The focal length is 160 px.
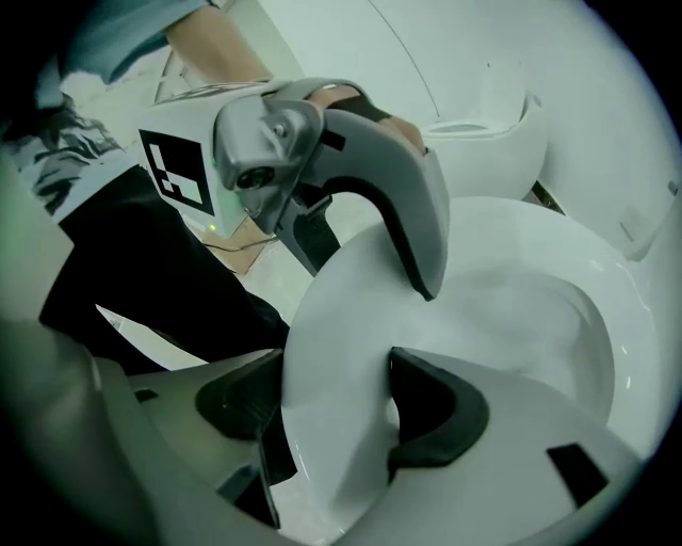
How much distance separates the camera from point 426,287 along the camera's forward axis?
0.308 feet

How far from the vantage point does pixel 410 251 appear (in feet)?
0.26

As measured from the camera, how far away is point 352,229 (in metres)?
1.00

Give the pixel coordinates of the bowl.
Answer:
(565,319)

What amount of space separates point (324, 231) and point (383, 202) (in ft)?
0.20

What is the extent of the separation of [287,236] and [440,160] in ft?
2.68

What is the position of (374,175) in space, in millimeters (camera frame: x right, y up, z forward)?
(14, 40, 60)

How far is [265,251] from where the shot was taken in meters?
1.48

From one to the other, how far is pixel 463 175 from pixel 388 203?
2.690ft

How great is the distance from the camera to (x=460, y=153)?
48.1 cm

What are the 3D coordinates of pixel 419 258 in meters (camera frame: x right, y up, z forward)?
(0.043, 0.008, 0.082)

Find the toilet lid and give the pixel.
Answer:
(342, 319)

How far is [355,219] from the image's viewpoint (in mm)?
1052

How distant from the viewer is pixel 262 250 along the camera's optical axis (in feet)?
4.83

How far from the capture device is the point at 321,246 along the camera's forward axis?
0.401 ft
